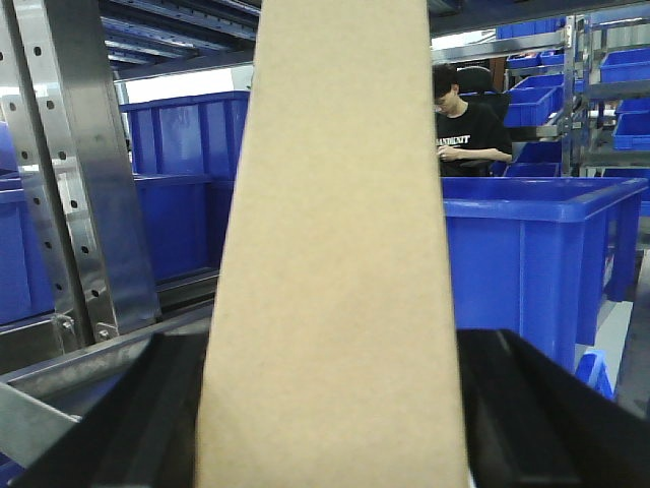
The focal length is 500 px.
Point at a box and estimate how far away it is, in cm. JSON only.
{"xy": [336, 254], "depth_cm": 9.2}
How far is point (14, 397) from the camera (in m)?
0.45
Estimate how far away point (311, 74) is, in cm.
10.2
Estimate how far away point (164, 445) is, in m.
0.07
